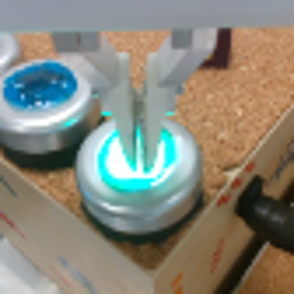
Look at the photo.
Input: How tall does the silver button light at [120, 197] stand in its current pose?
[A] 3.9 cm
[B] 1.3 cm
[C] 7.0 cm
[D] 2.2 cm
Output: A
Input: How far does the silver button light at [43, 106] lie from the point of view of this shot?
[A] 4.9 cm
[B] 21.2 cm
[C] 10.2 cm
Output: B
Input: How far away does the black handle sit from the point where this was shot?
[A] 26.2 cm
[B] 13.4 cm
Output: A
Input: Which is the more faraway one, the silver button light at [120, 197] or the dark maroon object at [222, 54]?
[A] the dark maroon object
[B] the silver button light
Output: A
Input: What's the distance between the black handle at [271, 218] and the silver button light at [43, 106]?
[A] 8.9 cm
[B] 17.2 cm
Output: B
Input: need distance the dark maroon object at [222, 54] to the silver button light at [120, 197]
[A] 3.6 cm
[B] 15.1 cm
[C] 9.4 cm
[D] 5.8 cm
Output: B
